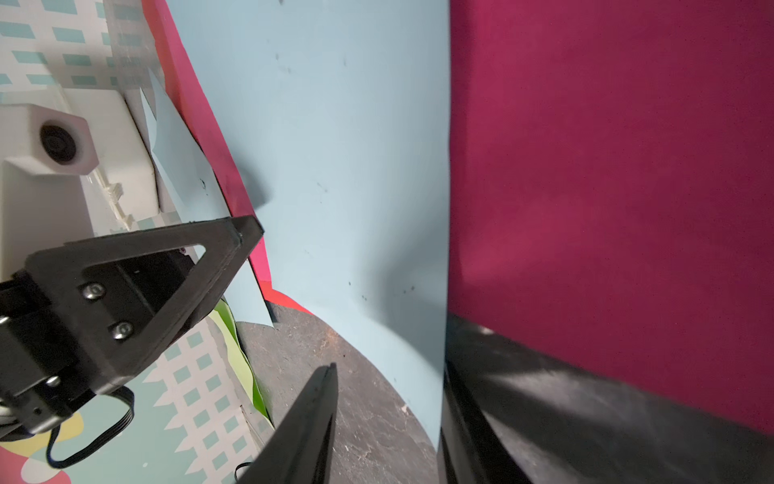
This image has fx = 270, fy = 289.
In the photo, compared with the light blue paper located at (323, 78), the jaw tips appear lower.
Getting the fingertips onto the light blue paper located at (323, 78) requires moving 1.8 cm to the left, 9.1 cm up and 2.9 cm forward.
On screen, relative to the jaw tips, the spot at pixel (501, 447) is lower.
